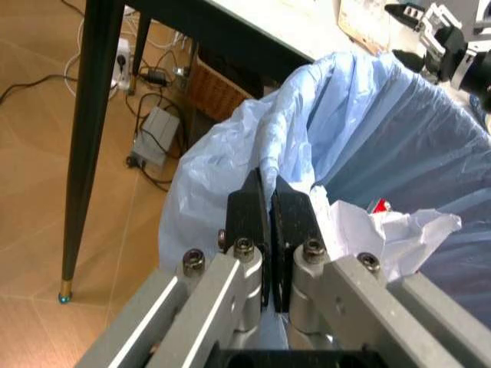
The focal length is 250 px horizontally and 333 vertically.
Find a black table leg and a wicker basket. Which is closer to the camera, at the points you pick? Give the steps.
Black table leg: pixel (90, 86), depth: about 38.4 cm
Wicker basket: pixel (213, 93), depth: about 110.5 cm
Comparison: 38.4 < 110.5
Answer: black table leg
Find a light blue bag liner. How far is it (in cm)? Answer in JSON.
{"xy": [355, 126], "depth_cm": 21.4}
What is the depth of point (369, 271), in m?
0.081
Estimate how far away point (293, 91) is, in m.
0.160
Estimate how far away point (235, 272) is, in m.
0.077
